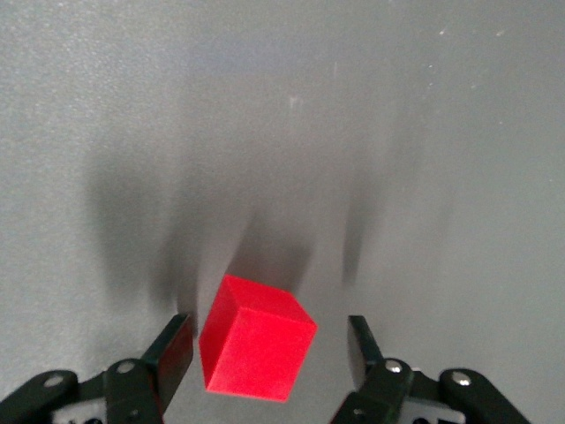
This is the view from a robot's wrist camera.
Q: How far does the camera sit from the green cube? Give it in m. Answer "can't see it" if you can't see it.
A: can't see it
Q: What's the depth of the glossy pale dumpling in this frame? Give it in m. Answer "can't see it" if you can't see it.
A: can't see it
Q: At which pixel can you see the red cube, and how far away, in m? Answer "can't see it" if you can't see it.
A: (256, 344), 0.122 m
